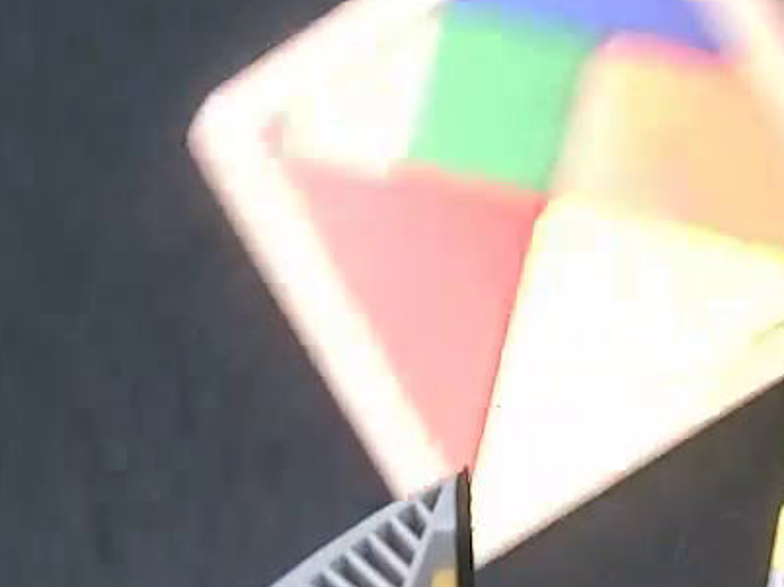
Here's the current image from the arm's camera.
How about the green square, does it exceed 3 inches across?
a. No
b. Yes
a
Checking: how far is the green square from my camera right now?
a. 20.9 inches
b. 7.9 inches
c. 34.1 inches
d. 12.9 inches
b
